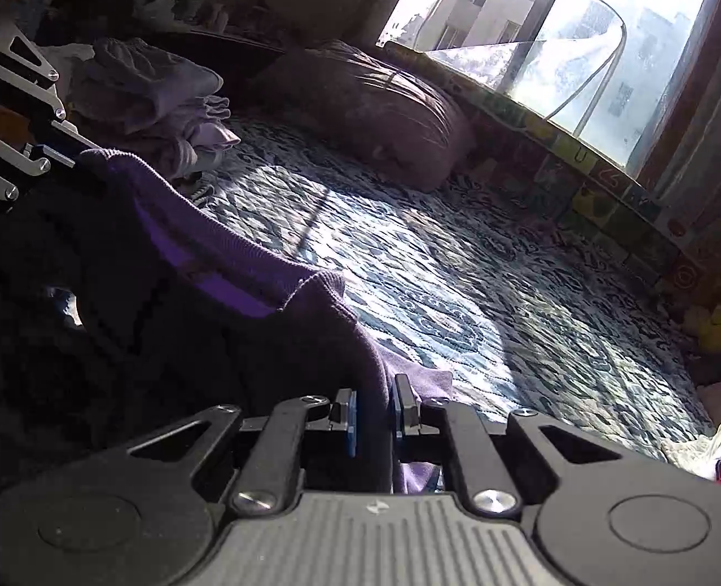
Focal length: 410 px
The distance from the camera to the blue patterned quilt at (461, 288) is 77 cm.
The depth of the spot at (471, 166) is 164 cm.
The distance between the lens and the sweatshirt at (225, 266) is 17 cm.
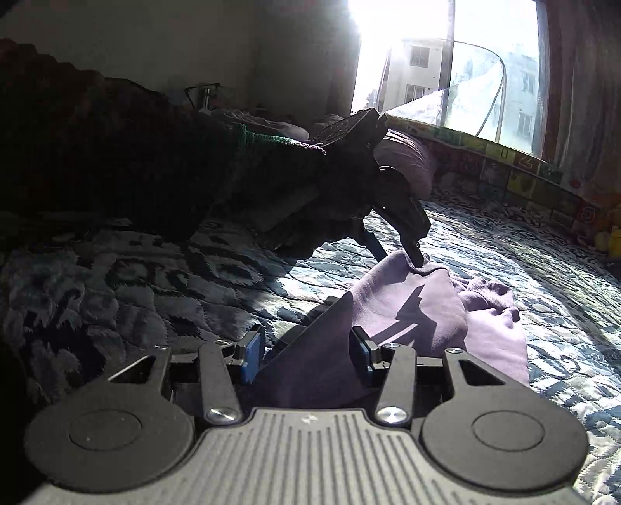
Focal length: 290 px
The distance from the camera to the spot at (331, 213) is 26 cm.
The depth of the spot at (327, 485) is 4 cm.
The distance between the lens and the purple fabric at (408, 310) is 28 cm.
